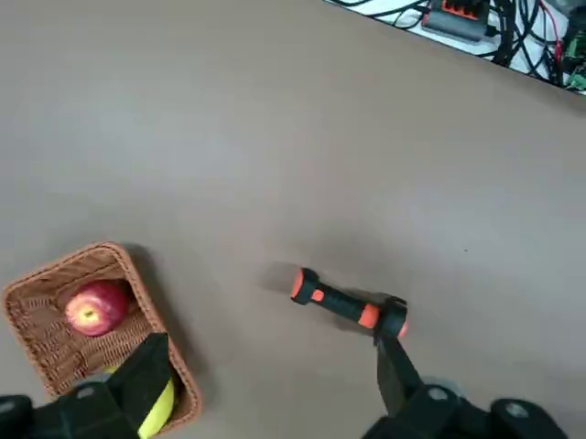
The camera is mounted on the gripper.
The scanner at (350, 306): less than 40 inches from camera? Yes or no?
Yes.

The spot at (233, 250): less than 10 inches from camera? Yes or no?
No.

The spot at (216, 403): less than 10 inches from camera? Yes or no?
No.

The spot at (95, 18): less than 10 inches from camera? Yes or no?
No.

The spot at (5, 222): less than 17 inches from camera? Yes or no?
No.

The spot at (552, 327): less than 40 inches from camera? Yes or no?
Yes.

